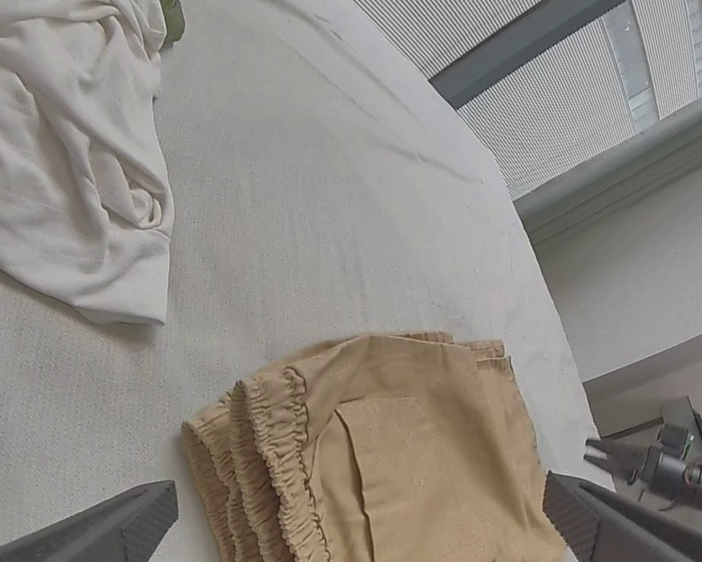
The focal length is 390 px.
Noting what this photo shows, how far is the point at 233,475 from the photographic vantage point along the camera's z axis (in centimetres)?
16.4

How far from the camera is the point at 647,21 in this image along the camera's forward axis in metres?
1.07

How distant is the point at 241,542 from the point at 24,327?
0.453ft

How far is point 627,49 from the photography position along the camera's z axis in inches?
46.46

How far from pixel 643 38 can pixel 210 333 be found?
69.84 inches

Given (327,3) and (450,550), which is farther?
(327,3)

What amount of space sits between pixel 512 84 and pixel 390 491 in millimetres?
1517

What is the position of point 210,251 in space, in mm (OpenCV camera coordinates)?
(-91, -19, 246)

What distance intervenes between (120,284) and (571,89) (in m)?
1.69

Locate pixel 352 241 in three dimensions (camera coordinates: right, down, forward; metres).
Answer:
(0.002, -0.039, 0.382)

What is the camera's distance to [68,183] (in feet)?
0.54

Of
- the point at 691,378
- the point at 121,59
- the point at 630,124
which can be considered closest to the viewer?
the point at 121,59

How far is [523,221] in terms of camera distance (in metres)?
1.81

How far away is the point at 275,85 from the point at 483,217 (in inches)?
24.00

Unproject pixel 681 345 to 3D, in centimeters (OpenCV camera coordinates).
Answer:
(157.5, 30.1, 152.2)

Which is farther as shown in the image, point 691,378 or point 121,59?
point 691,378

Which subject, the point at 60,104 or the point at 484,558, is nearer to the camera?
the point at 60,104

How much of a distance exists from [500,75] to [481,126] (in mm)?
248

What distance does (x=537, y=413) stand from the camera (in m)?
0.59

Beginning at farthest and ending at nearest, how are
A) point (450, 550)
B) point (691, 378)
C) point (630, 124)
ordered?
point (691, 378) > point (630, 124) > point (450, 550)

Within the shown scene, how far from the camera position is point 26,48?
0.14 meters

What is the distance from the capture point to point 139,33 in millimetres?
210

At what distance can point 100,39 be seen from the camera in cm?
17.6
